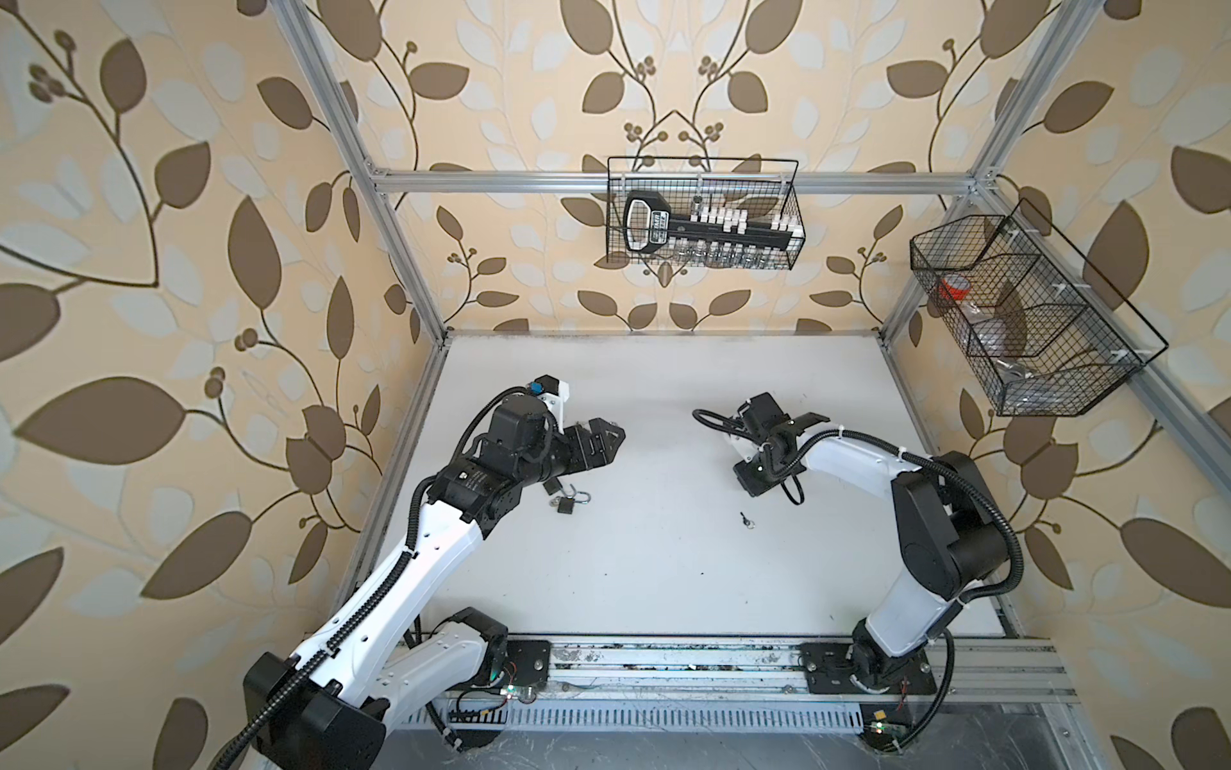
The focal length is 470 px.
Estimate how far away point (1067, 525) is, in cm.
75.7
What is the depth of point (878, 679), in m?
0.667
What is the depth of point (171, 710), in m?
0.566
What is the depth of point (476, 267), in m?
1.121
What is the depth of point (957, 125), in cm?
86.5
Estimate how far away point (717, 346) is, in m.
1.208
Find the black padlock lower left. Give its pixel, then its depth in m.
(565, 505), 0.925 m
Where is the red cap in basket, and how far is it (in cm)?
(952, 283), 89.1 cm
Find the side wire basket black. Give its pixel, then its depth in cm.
(1044, 334), 74.3 cm
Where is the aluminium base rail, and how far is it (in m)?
(636, 668), 0.761 m
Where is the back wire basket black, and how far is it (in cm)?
(663, 213), 84.0 cm
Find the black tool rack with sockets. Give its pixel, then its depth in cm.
(715, 235), 84.5 cm
